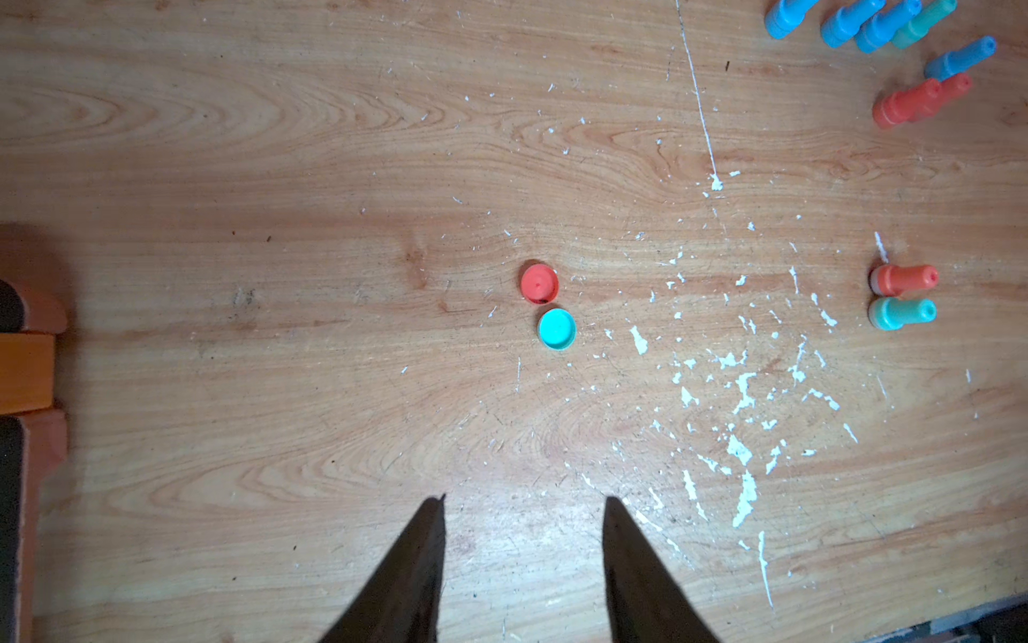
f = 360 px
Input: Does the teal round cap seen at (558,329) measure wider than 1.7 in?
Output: No
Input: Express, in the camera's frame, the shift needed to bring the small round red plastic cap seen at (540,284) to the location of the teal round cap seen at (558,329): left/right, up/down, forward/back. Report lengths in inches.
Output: 0.5 right, 1.1 down, 0.1 back
